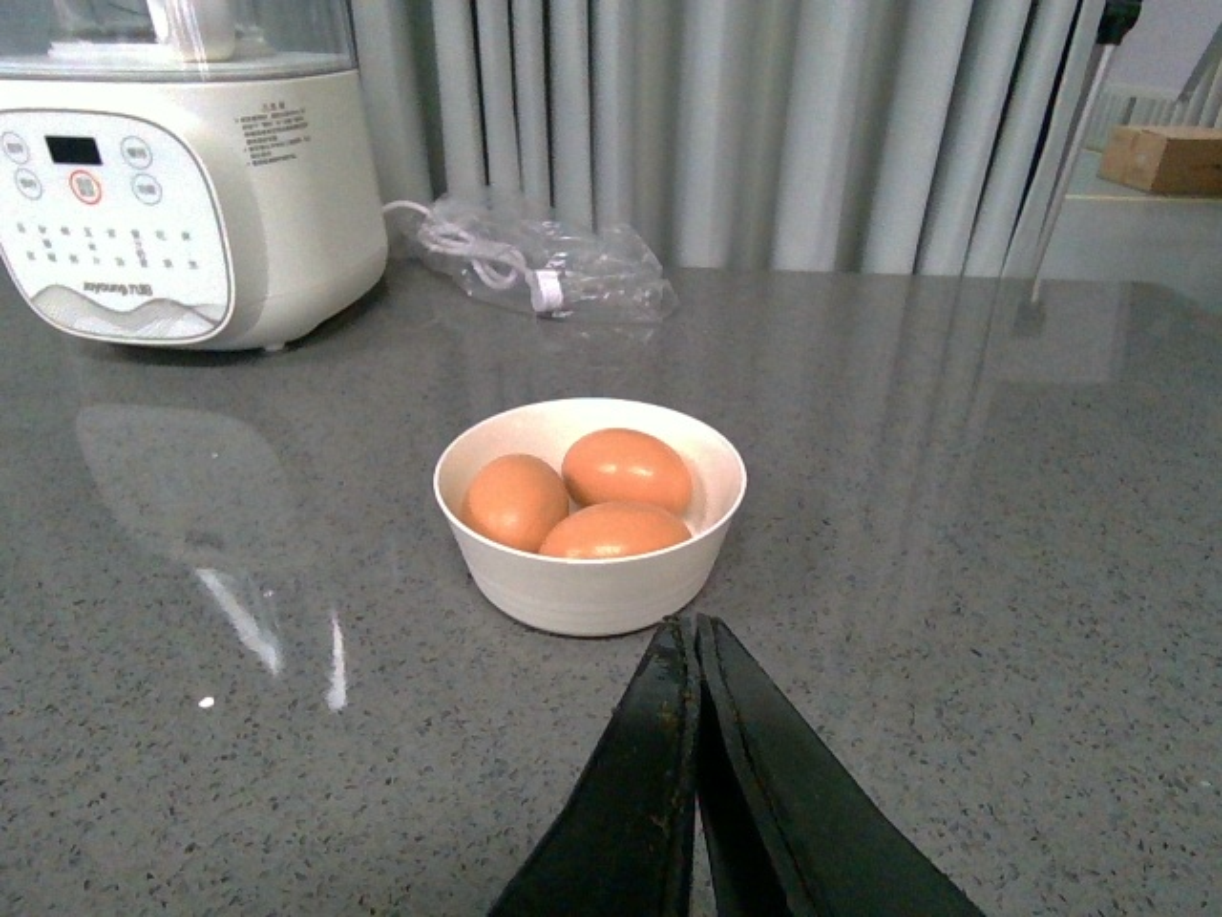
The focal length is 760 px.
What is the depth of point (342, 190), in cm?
50.4
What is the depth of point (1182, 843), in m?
0.212
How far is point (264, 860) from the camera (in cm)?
20.6
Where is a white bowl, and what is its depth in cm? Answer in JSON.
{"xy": [554, 593], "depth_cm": 25.6}
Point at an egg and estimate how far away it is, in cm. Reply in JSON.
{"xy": [604, 530], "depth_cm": 26.4}
